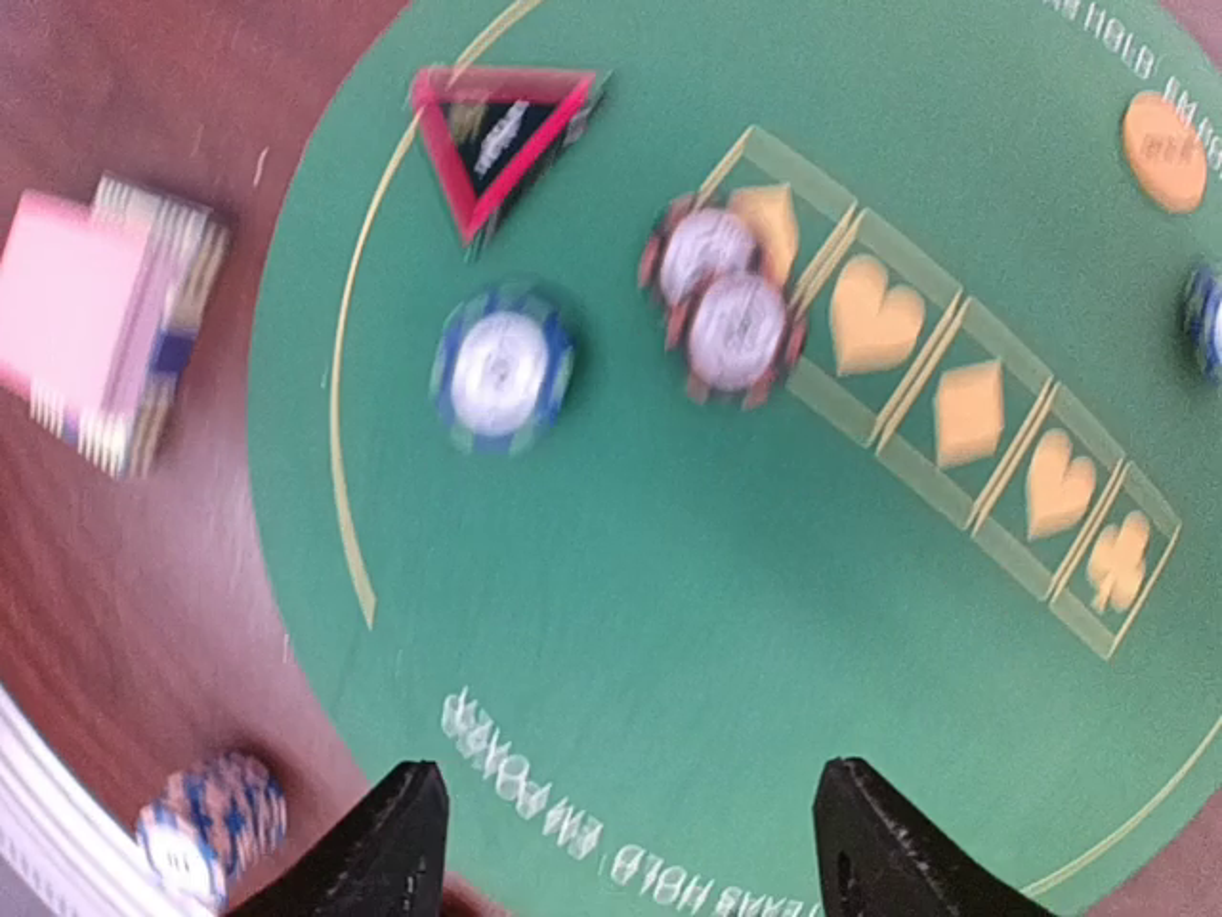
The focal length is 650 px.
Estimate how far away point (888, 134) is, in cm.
18.7
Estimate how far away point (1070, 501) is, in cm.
18.9
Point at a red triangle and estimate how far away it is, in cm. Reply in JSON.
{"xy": [516, 109], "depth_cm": 18.0}
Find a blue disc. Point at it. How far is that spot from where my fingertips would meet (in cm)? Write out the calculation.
Where the fingertips would meet: pixel (631, 801), depth ~ 9.2 cm
Blue disc: pixel (503, 367), depth ~ 17.8 cm
Forward = object depth - fingertip depth = 17.8 - 9.2 = 8.6 cm
Right of the fingertips ~ -3.4 cm
Down from the fingertips ~ -7.9 cm
Distance = sqrt(forward**2 + right**2 + down**2) = sqrt(8.6**2 + (-3.4)**2 + (-7.9)**2) = 12.2 cm
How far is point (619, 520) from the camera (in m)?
0.193
